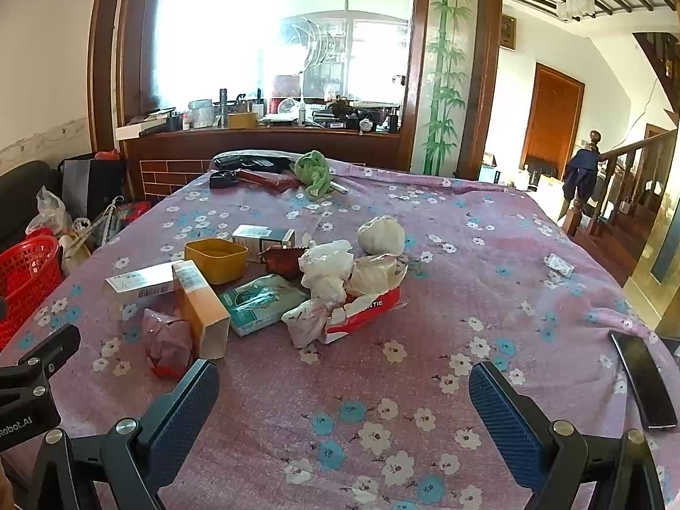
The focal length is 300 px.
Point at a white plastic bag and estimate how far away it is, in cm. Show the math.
Position in the image: (380, 236)
Edge pixels: (357, 233), (404, 236)
Size in the image = sqrt((404 - 357)^2 + (236 - 233)^2) = 47 px
Physical size ≈ 6.6 cm
Depth = focal length * physical size / size in the image = 300 * 6.6 / 47 = 42.1 cm
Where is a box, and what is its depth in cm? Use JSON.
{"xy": [198, 303], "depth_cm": 23.3}
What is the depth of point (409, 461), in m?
0.178
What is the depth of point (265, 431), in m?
0.192
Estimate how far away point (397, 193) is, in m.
0.652
